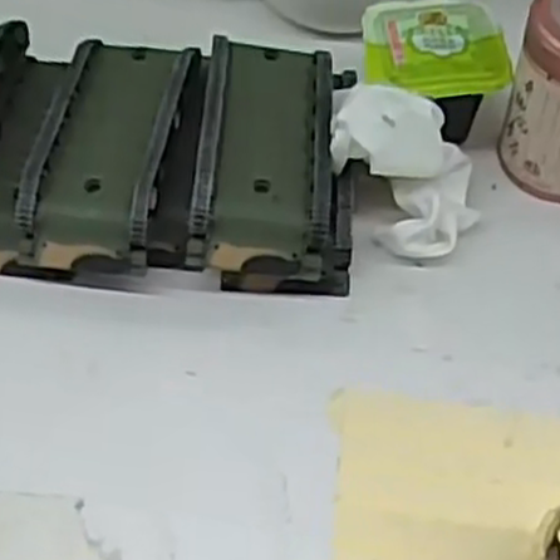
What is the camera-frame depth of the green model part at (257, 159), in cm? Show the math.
Opposite edges: (279, 48), (248, 279)
Actual size parallel to the image plane: about 8.0 cm
Apparent size = sqrt((279 - 248)^2 + (279 - 48)^2) = 233 px
Focal length: about 970 px
Depth = focal length * actual size / apparent size = 970 * 8.0 / 233 = 33.3 cm
